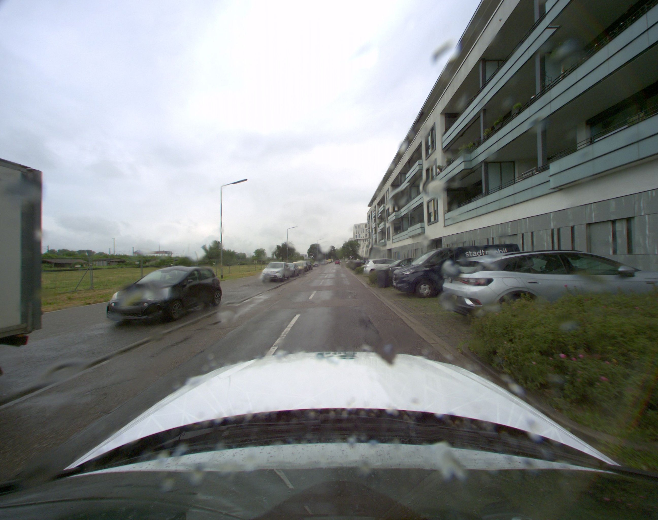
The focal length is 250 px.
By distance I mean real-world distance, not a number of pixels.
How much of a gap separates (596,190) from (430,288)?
7244mm

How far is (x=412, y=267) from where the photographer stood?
387 inches

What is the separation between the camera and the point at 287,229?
51.7m

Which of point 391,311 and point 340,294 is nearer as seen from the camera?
point 391,311

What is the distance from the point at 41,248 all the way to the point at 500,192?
1872 centimetres

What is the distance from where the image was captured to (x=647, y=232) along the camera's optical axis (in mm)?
7889

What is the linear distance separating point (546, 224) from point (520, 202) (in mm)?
2077

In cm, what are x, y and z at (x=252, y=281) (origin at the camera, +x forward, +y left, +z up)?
(2031, 670, -191)

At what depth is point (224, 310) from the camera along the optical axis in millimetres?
8854

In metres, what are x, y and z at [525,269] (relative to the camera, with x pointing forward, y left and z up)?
(5.83, -4.54, -0.25)

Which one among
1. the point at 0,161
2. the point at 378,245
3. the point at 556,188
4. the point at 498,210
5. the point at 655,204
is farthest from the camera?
the point at 378,245

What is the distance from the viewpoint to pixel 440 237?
23.7 m

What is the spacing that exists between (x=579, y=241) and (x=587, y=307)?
994 cm

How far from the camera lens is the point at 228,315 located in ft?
26.2

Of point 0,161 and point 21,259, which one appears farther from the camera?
point 21,259

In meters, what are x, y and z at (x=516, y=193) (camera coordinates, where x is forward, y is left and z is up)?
(13.56, -10.10, 3.56)

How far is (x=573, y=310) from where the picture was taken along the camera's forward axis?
11.0ft

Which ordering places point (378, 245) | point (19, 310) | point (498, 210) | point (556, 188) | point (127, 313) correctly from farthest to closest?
point (378, 245) → point (498, 210) → point (556, 188) → point (127, 313) → point (19, 310)

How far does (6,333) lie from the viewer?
315 cm

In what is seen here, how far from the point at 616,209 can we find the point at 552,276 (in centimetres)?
723

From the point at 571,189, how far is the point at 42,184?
15.8 m

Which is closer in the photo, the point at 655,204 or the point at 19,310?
the point at 19,310

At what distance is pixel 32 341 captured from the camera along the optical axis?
344cm
